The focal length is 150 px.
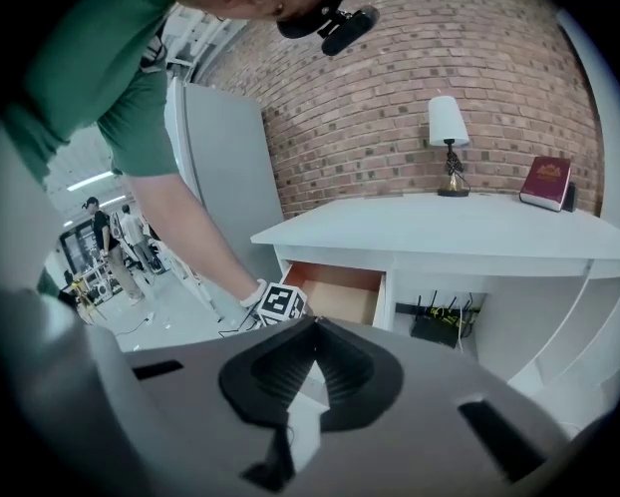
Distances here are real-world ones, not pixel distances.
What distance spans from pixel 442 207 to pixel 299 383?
48.8 centimetres

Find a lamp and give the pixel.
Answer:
(449, 141)

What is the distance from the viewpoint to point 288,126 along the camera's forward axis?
30.25 inches

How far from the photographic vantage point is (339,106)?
1.915ft

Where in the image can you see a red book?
[546,182]

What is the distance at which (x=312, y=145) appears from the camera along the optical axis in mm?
756

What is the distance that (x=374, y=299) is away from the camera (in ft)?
1.29

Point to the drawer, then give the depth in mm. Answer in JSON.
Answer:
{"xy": [332, 290], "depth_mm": 471}

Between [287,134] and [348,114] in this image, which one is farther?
[287,134]

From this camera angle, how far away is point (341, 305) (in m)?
0.43

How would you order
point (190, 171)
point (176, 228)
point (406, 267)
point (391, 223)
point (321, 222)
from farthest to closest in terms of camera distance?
point (190, 171)
point (321, 222)
point (391, 223)
point (406, 267)
point (176, 228)

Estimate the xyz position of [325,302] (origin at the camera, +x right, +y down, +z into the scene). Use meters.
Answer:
(0.047, 0.169, 0.455)

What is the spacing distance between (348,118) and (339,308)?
85.0 cm

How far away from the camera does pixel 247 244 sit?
80.2cm

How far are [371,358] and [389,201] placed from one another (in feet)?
1.96

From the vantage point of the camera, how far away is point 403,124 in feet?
1.60

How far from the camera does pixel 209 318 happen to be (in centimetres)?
117.3

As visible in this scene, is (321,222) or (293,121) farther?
(293,121)

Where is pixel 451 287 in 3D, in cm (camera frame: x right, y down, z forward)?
(72.3, 21.0, 59.1)

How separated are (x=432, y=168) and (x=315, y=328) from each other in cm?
79.3
